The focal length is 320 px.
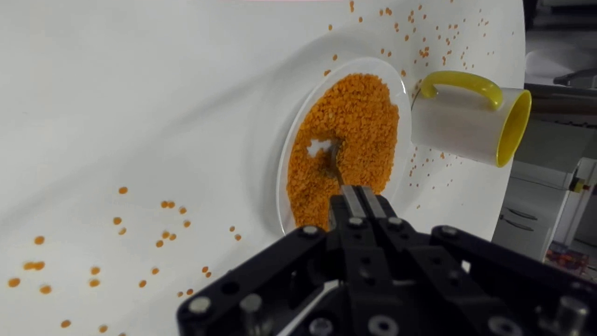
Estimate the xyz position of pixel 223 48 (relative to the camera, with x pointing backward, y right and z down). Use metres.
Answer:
(-0.191, -0.042, -0.071)

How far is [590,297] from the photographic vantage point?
0.09m

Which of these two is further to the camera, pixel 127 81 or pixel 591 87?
pixel 591 87

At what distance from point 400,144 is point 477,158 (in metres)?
0.08

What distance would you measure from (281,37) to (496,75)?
1.532 feet

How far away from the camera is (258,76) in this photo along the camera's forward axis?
214mm

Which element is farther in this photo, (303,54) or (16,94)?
(303,54)

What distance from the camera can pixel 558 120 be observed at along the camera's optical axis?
2247mm

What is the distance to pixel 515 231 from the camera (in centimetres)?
223.1

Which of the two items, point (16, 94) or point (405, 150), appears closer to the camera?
point (16, 94)

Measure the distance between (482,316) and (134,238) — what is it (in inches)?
7.03

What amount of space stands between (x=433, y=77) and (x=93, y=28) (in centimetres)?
29.3

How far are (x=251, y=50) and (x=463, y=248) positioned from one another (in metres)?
0.16

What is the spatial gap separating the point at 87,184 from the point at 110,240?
0.118 ft

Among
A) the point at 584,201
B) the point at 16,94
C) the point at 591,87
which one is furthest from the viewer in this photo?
the point at 584,201

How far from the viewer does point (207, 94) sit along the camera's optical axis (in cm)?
19.3

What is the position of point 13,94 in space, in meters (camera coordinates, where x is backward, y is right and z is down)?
(-0.134, -0.118, -0.031)

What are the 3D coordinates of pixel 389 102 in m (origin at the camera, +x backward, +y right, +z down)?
(-0.297, 0.089, -0.060)

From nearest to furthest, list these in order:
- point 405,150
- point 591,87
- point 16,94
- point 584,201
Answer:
1. point 16,94
2. point 405,150
3. point 591,87
4. point 584,201

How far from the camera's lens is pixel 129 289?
0.637 ft

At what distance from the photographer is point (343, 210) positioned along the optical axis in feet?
0.47

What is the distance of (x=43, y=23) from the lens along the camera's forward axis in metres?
0.13

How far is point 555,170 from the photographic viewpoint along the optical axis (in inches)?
72.83
